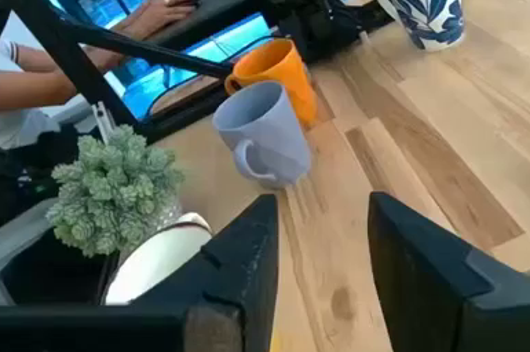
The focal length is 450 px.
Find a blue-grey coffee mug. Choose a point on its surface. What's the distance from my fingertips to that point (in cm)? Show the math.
Where the fingertips would meet: pixel (325, 211), depth ≈ 10.9 cm
Blue-grey coffee mug: pixel (256, 125), depth ≈ 45.5 cm
Ahead = object depth - fingertip depth = 45.5 - 10.9 = 34.6 cm
Right of the fingertips ≈ -3.7 cm
Down from the fingertips ≈ -2.8 cm
Total distance = √(ahead² + right² + down²) = √(34.6² + (-3.7)² + (-2.8)²) = 34.9 cm
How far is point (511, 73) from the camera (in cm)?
48.7
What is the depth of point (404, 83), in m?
0.568
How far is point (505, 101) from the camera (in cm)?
45.8
